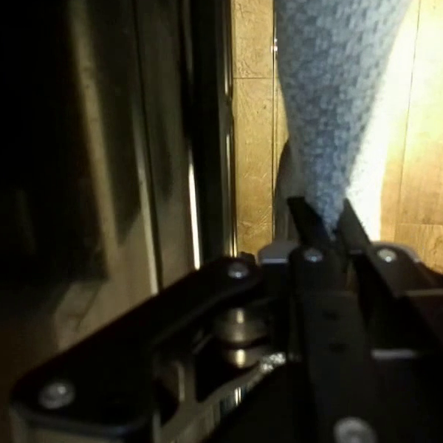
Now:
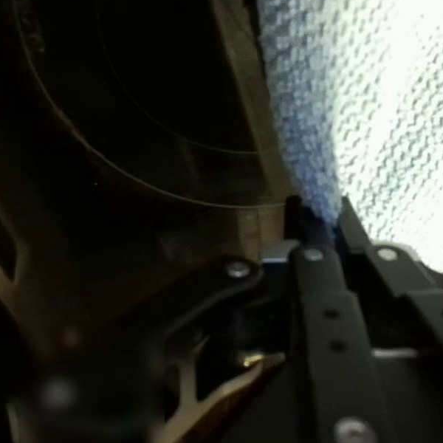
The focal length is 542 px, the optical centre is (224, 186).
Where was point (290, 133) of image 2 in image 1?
moved
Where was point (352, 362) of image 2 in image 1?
on the gripper
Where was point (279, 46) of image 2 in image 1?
moved
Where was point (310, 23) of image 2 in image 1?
moved
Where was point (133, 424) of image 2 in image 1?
on the gripper
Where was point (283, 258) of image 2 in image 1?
on the gripper
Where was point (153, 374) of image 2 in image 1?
on the gripper
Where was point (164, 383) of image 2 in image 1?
on the gripper
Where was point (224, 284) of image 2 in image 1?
on the gripper
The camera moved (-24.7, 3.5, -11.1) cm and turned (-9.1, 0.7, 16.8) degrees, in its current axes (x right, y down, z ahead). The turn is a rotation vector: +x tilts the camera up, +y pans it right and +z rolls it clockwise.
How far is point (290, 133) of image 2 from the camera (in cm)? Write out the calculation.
In image 1: it moved, so can't triangulate
Depth by eye ≈ 15.6 cm
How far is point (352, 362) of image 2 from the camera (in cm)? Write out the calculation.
In image 1: it moves with the camera, so can't triangulate
Depth by eye ≈ 8.5 cm
